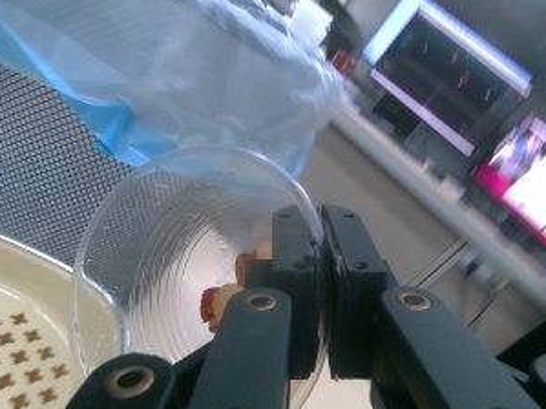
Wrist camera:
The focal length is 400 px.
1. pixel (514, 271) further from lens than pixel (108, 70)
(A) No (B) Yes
(B) Yes
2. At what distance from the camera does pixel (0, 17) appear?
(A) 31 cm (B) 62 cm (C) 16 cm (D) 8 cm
(C) 16 cm
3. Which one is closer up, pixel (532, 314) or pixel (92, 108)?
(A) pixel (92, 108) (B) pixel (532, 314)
(A) pixel (92, 108)
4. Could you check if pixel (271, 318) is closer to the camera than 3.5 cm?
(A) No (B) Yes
(A) No
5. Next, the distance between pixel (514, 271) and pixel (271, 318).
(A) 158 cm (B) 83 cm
(A) 158 cm
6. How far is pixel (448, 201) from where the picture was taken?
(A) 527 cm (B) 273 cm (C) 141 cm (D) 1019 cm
(C) 141 cm
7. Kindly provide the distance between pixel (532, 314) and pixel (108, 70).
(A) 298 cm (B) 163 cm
(B) 163 cm
